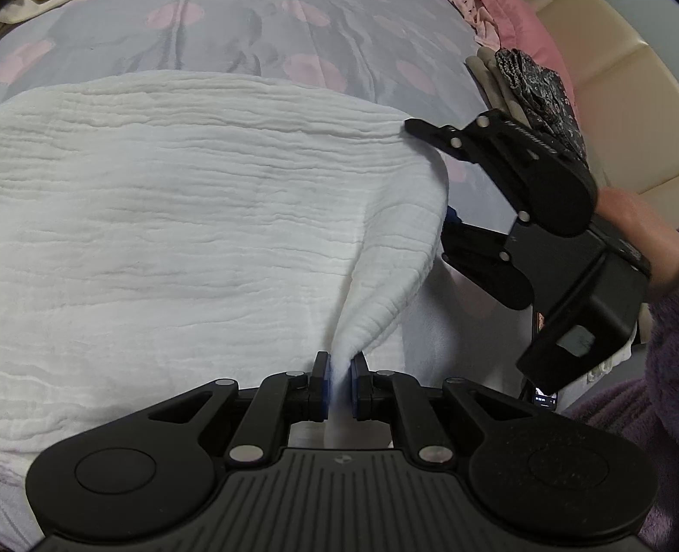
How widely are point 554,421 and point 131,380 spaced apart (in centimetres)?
16.8

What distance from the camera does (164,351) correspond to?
0.137 metres

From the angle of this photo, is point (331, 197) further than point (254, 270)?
Yes

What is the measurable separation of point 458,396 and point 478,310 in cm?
21.1

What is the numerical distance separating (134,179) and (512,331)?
341mm

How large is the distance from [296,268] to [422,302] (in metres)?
0.108

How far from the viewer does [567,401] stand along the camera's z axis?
328mm

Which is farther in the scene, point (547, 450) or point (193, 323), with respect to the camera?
point (193, 323)

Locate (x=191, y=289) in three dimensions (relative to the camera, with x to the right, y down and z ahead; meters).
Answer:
(-0.075, 0.007, 0.150)

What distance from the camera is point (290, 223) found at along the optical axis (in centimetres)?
18.7

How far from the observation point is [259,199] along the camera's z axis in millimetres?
182

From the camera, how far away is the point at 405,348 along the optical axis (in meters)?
0.220

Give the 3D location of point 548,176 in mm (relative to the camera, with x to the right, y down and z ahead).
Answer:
(114, -55, 142)

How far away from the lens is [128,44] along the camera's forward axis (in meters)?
0.179

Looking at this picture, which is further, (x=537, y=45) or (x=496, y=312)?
(x=537, y=45)

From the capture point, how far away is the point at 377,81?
316 millimetres

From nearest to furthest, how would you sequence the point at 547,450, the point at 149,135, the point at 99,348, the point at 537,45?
the point at 547,450, the point at 99,348, the point at 149,135, the point at 537,45

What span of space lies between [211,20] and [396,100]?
0.223m

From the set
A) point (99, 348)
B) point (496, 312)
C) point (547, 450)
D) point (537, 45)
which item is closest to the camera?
point (547, 450)

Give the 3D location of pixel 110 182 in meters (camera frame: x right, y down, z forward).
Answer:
(-0.128, -0.052, 0.141)

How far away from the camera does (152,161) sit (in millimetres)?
154

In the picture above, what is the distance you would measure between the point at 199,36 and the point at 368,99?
0.183 m

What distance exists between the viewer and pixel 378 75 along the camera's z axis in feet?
1.060
